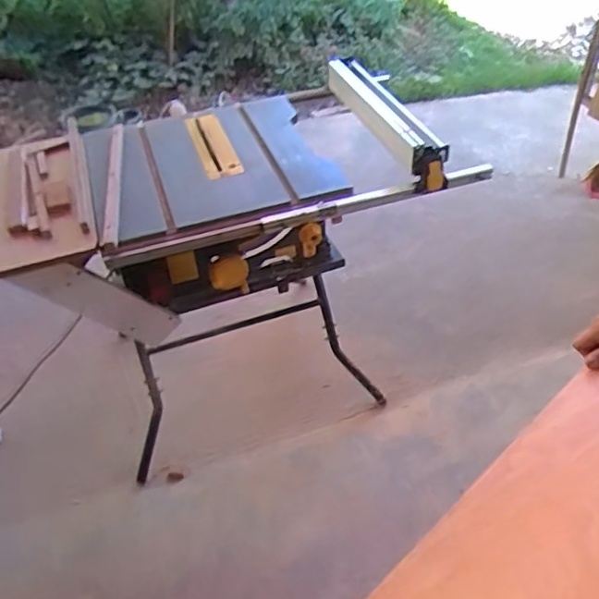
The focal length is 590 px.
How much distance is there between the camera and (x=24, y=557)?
180.8cm

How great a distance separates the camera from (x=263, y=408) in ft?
7.19

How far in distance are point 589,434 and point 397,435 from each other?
48.68 inches

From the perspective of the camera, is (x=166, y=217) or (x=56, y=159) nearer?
(x=166, y=217)

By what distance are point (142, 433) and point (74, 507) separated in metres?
0.32

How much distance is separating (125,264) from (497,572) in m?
1.08

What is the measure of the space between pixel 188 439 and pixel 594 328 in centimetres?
168.5

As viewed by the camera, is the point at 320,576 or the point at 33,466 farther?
the point at 33,466

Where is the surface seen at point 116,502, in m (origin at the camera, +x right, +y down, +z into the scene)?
(-0.596, 0.659, 1.900)

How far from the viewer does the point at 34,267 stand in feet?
4.53

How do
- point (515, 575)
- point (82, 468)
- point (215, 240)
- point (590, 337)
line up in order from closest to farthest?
point (515, 575)
point (590, 337)
point (215, 240)
point (82, 468)

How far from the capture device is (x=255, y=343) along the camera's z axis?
2119mm

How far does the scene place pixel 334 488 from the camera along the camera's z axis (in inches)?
70.29

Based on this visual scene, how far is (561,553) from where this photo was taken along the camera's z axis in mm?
613

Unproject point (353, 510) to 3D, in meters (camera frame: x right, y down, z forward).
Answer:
(0.158, 0.618, 1.713)

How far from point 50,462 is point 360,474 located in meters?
1.11

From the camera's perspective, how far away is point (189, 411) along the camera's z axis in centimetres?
222.3

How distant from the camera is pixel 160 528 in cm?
178.1

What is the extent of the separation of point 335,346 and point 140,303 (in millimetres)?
753

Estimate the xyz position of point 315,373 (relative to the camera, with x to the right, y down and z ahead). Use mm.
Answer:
(58, 269, 2116)

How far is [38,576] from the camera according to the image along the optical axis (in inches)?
68.45

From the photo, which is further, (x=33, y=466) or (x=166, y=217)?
(x=33, y=466)

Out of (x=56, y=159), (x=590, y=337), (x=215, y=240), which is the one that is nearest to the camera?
(x=590, y=337)
